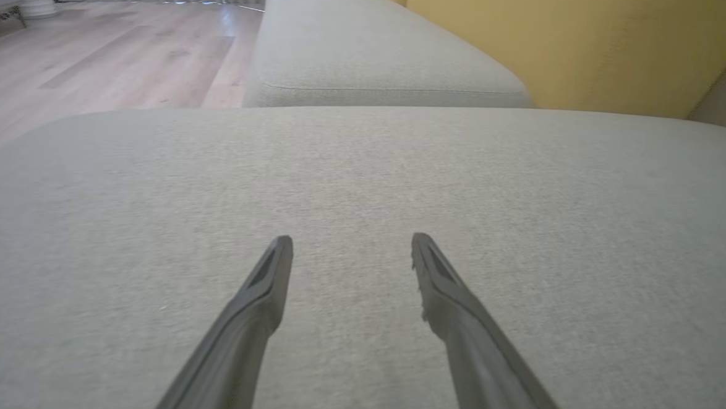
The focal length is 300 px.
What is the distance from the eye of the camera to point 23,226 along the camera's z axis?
173 millimetres

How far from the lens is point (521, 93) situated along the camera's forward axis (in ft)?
1.961

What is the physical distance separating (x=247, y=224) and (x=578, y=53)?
65.5 cm

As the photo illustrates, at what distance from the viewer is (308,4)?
94.1cm

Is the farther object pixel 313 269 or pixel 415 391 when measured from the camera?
pixel 313 269

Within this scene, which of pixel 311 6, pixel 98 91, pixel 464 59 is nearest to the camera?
pixel 464 59

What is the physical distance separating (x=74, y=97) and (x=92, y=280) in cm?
149.4

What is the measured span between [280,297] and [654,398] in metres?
0.174

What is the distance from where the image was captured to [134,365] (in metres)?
0.120

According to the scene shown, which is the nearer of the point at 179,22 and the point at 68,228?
the point at 68,228

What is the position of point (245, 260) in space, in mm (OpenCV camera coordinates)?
(-65, 31, 164)

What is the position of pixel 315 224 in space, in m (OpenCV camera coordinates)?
(-0.030, 0.012, 0.188)

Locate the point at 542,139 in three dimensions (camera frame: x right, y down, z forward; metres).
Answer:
(0.178, -0.064, 0.307)

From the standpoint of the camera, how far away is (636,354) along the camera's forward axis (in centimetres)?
14.4

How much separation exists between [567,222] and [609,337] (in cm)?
8.2

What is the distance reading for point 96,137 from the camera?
26.4cm

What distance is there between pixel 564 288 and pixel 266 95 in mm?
486

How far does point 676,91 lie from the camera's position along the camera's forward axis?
21.88 inches

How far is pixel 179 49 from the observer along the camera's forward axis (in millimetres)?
1699

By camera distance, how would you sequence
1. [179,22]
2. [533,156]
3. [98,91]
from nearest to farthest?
[533,156], [98,91], [179,22]

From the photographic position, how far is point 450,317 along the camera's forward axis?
0.076 meters

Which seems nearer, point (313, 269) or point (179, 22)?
point (313, 269)

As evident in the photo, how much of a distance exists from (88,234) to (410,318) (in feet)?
0.637
